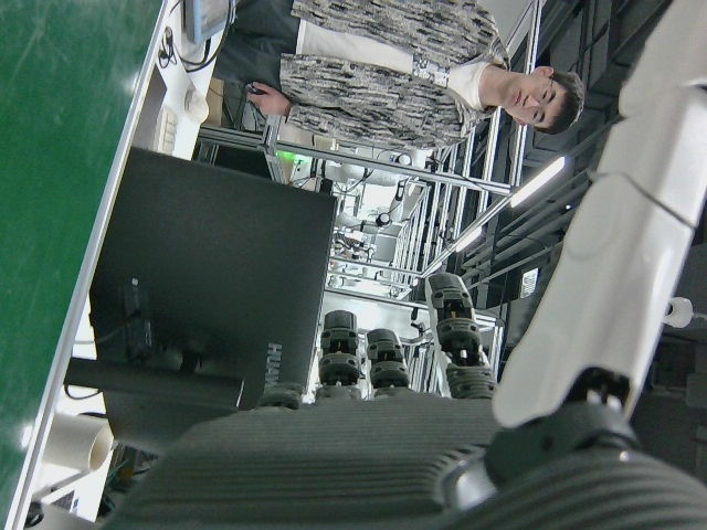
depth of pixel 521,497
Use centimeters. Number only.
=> 8.3
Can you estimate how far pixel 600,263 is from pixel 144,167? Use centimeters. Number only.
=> 57.7
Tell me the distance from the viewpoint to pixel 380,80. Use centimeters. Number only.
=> 159.4
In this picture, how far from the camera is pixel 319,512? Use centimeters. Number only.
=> 9.8
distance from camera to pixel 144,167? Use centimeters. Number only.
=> 58.3
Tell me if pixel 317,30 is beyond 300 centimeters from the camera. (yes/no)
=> No
